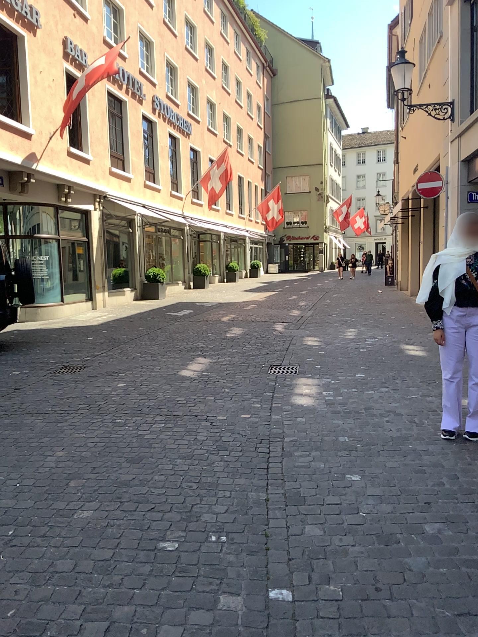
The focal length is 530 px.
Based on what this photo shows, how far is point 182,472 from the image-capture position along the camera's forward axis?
3.43 m

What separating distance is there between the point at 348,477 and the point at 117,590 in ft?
5.38

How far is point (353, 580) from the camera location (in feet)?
7.38

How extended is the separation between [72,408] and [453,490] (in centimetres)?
338

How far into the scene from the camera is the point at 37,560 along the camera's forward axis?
7.89 feet

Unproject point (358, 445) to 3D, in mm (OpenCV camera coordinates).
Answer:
(864, 939, 3873)

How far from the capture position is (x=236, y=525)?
2.75 m

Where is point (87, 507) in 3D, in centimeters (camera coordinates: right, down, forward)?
(-84, 105, 293)

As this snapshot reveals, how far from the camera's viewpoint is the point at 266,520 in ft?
9.20

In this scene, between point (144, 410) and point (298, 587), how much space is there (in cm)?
288

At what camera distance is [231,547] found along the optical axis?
2.54m

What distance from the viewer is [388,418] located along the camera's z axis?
4.46 meters

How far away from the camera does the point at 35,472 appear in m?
3.44

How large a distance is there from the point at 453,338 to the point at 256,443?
1.62 meters

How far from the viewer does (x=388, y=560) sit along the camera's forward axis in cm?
239

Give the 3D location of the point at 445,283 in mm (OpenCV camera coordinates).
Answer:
(1480, -237, 3824)

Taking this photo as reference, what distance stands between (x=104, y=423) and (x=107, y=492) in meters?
1.43
